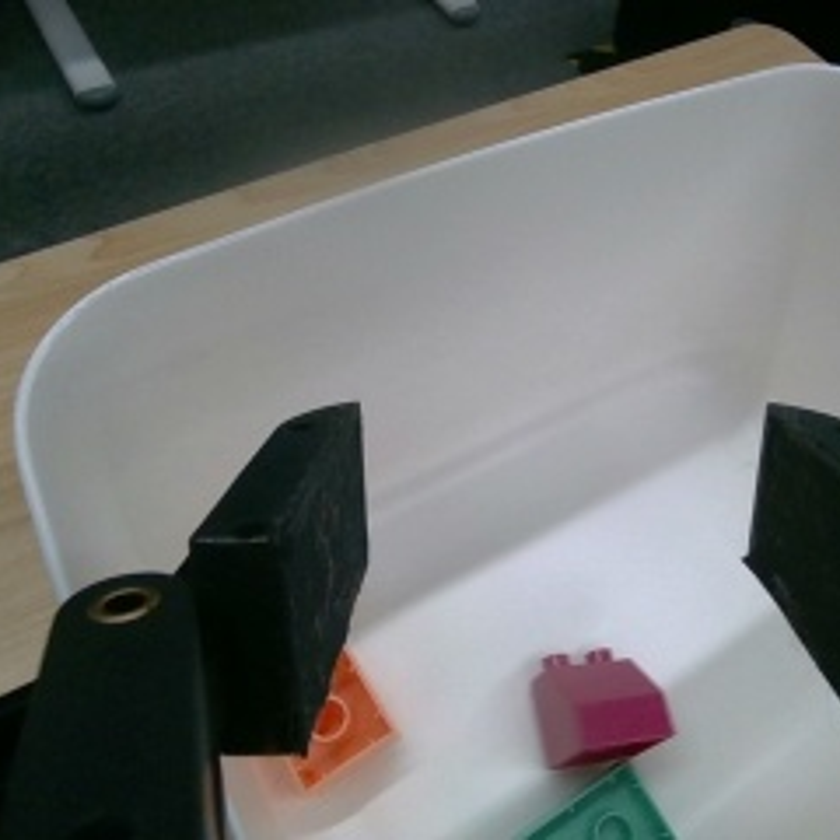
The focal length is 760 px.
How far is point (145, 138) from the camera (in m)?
1.27
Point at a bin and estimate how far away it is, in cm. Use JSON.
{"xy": [533, 316], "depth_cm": 25.8}
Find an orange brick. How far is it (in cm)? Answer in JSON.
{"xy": [344, 726], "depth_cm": 22.6}
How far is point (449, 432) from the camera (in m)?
0.29
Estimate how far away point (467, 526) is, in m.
0.29
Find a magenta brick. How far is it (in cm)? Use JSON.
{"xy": [603, 701], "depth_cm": 23.5}
